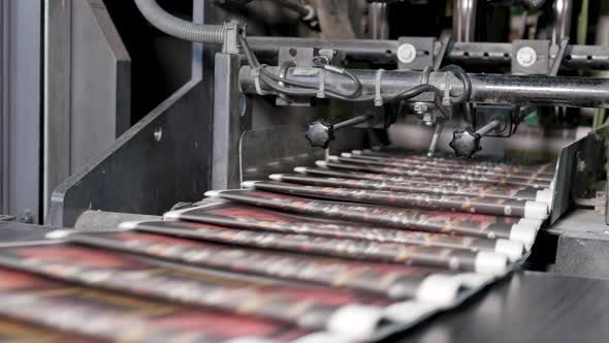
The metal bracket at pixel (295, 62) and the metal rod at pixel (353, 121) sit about 11 cm from each other.
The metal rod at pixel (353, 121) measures 1 cm across.
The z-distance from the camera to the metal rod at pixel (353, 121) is 142 cm.
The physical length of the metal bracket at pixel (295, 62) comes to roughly 7 cm.
